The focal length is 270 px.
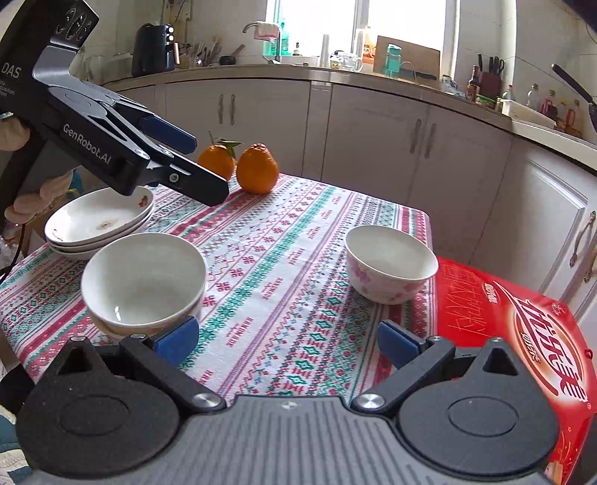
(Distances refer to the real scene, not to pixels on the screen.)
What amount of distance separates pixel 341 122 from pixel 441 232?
2.115 ft

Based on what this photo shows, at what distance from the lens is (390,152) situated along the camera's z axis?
3.308ft

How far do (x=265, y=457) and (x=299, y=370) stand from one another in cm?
19.8

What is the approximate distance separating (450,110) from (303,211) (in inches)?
32.74

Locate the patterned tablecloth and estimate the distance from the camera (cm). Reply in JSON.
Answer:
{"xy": [284, 261], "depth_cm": 35.8}

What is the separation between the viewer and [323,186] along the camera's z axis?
59.2 cm

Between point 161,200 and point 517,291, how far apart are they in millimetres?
663

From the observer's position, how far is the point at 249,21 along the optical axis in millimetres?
1233

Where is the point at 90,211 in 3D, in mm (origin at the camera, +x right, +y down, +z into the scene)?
(-342, -77, 385)

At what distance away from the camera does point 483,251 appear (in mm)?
990

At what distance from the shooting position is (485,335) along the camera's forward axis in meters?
0.278

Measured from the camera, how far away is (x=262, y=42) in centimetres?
130.0

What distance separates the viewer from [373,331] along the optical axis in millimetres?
271

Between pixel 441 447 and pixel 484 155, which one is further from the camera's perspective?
pixel 484 155

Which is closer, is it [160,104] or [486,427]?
[486,427]

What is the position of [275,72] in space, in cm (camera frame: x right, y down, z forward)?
(-5.6, -74.4, 94.7)

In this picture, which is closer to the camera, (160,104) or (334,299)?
(334,299)

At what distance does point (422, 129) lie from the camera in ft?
2.990
